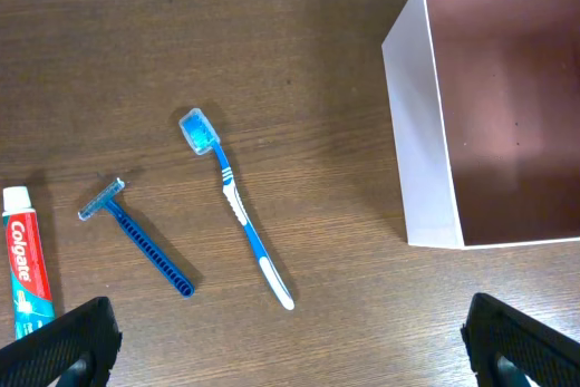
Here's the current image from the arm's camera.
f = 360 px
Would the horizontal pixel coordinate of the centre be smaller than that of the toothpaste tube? no
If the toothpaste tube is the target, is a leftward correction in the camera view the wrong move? no
